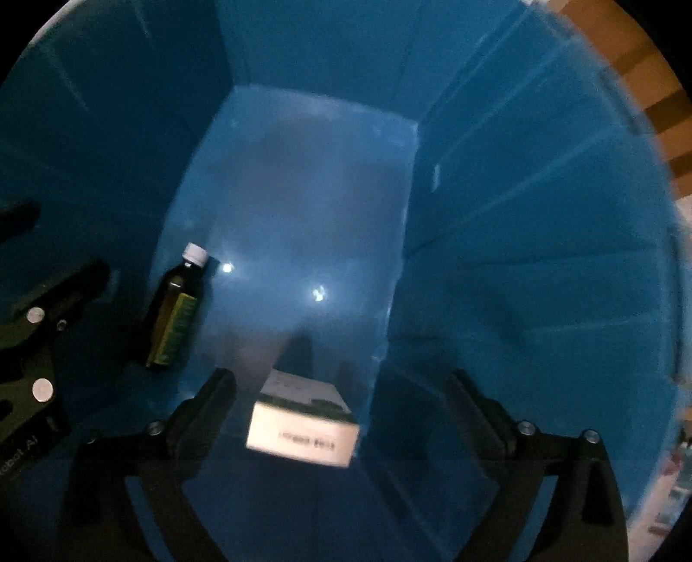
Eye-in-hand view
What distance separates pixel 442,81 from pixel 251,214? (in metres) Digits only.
0.336

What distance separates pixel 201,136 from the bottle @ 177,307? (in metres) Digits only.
0.261

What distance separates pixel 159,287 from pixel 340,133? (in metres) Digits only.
0.325

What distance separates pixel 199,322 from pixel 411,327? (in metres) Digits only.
0.248

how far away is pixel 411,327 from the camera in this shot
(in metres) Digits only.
0.268

